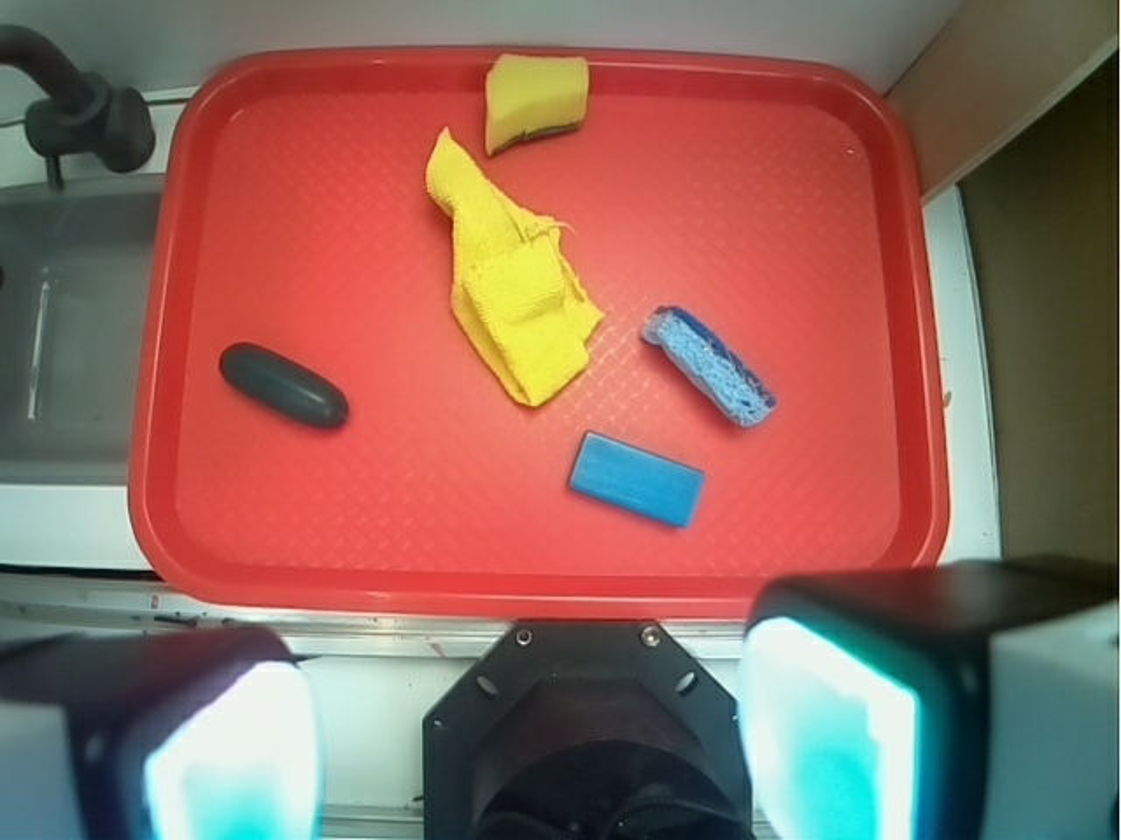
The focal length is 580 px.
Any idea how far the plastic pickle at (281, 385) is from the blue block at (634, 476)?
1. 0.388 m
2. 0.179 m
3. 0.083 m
2.
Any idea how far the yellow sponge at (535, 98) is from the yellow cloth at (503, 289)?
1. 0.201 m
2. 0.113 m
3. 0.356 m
2.
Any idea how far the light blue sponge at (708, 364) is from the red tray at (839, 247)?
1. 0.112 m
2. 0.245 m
1.
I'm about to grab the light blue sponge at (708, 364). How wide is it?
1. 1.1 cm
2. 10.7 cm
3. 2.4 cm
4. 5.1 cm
3.
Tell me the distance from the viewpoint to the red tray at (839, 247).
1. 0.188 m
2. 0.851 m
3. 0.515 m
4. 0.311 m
4.
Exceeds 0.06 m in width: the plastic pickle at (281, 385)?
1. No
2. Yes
1.
